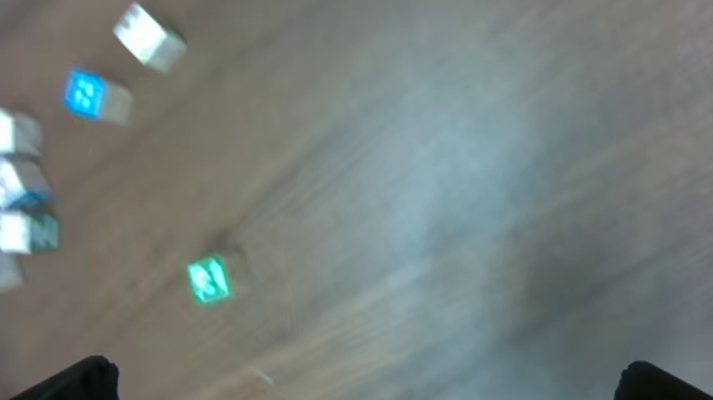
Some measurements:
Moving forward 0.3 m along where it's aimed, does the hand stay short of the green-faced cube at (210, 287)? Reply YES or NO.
NO

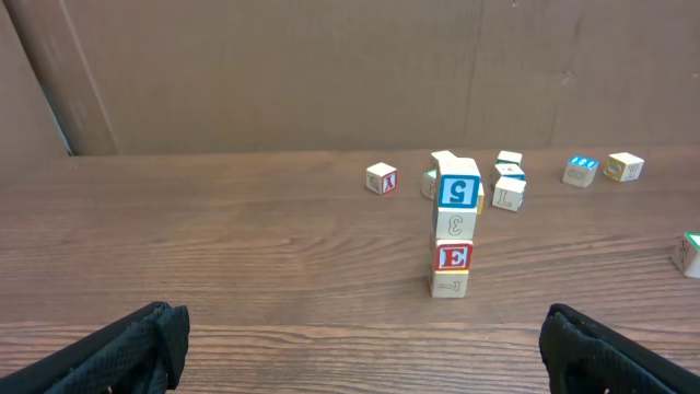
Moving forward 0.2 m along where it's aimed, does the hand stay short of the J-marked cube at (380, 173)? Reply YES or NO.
YES

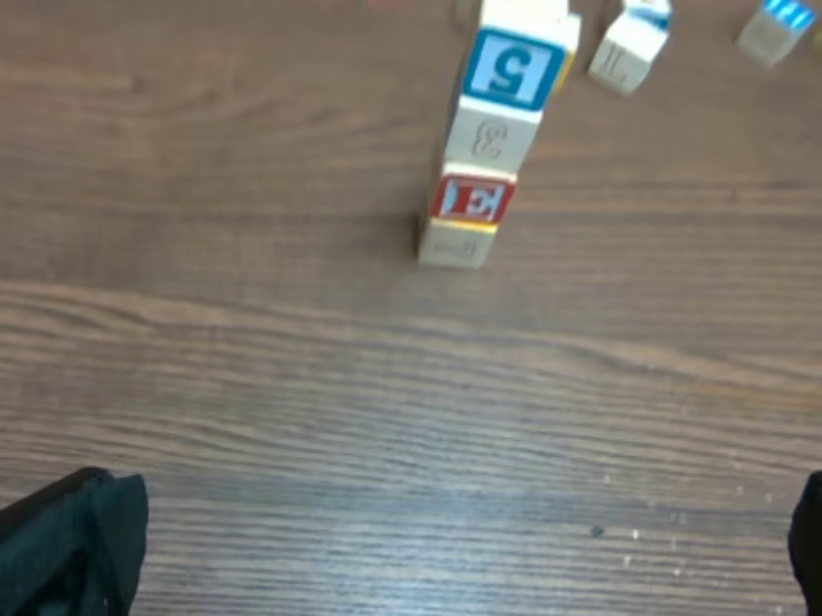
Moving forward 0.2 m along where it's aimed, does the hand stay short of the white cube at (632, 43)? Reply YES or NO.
YES

